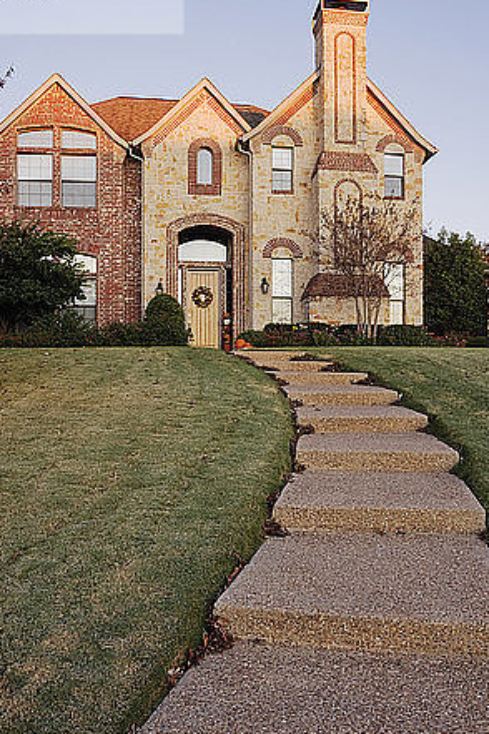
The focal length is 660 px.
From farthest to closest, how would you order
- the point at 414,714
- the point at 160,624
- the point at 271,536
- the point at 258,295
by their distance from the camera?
1. the point at 258,295
2. the point at 271,536
3. the point at 160,624
4. the point at 414,714

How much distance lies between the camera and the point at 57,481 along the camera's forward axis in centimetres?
479

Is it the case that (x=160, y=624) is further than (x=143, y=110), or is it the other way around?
(x=143, y=110)

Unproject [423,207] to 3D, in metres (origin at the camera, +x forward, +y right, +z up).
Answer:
(21.21, 5.70, 5.06)

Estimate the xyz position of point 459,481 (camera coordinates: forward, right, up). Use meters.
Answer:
(4.66, 1.55, -0.83)

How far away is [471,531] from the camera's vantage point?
3910 millimetres

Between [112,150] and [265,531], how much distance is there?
755 inches

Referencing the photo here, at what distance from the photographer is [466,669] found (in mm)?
2545

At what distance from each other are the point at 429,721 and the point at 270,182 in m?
19.6

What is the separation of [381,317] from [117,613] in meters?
18.1

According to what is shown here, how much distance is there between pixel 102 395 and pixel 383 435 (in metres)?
3.61

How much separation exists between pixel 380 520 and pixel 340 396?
147 inches

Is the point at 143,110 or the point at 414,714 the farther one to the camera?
the point at 143,110

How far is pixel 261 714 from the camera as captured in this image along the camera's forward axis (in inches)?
87.8

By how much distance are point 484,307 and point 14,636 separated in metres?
24.0

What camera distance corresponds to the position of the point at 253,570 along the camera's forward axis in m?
3.33

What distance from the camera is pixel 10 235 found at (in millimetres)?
17779

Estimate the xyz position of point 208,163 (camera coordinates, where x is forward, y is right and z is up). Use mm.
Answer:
(21002, -1096, 6270)

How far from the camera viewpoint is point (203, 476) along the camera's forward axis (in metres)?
4.88

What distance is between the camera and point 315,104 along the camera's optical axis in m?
21.0

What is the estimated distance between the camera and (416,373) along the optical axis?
351 inches

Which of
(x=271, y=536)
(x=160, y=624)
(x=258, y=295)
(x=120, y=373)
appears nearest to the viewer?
(x=160, y=624)
